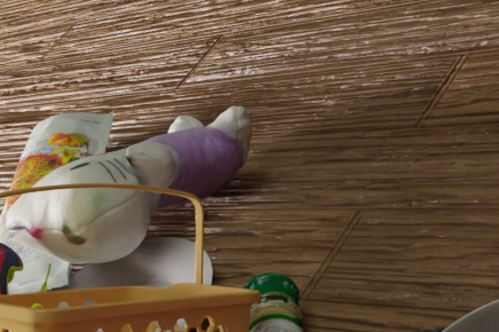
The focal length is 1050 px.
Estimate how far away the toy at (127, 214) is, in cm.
89.5
